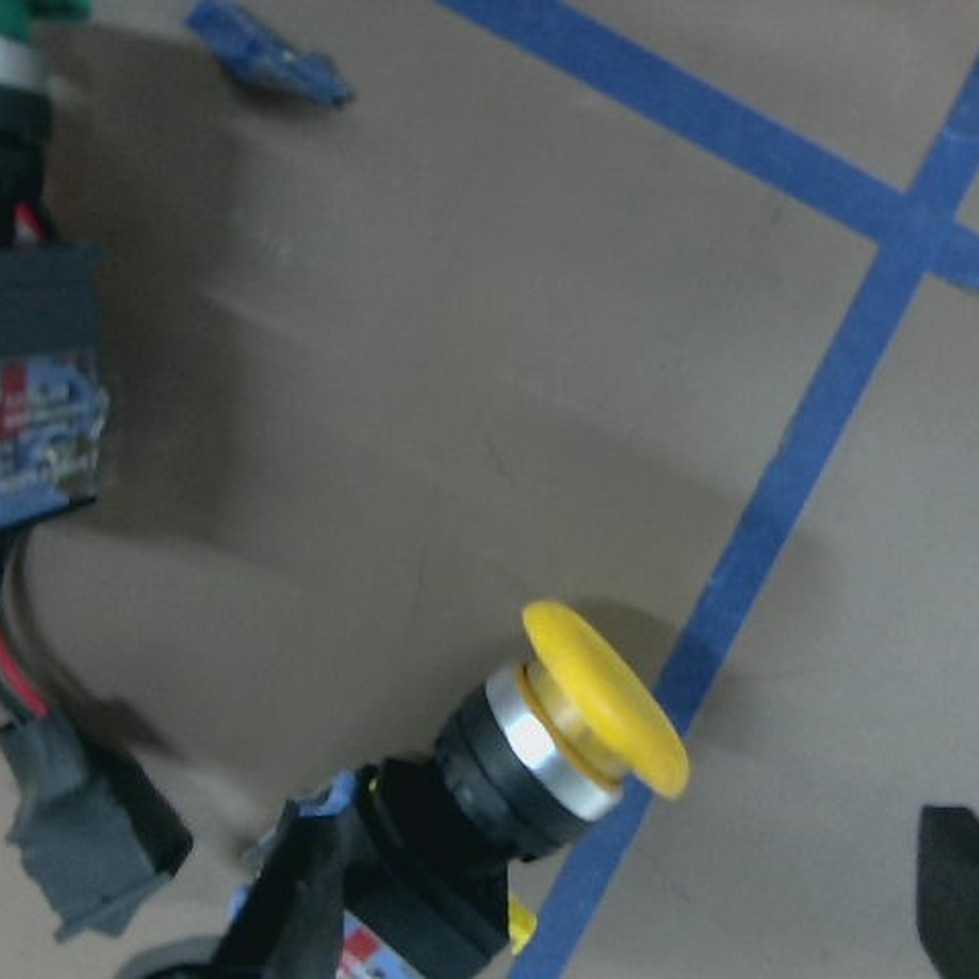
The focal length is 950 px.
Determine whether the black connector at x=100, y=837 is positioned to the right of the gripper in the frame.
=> no
